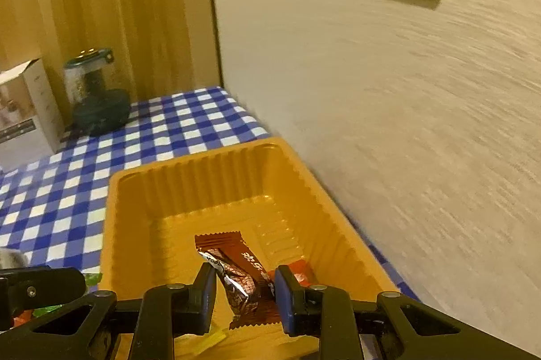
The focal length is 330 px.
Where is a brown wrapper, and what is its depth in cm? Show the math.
Position in the image: (247, 283)
Endpoints: (221, 232), (259, 324)
Apparent span = √((259 - 221)² + (324 - 232)²) = 100 px
True span ≈ 4.5 cm
Depth = focal length · true span / apparent span = 330 · 4.5 / 100 = 14.8 cm
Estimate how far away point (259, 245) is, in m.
0.36
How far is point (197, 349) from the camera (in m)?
0.26
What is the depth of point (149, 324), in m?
0.07
